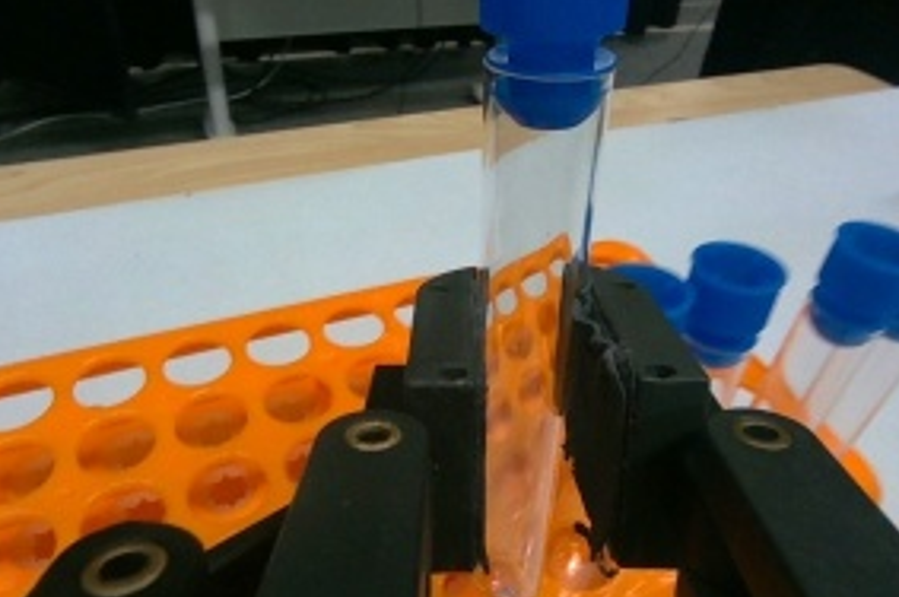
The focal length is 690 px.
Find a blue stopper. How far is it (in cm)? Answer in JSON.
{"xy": [738, 277], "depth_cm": 12.3}
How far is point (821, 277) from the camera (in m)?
0.13
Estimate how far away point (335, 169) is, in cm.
41.2
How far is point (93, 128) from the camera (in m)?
1.68
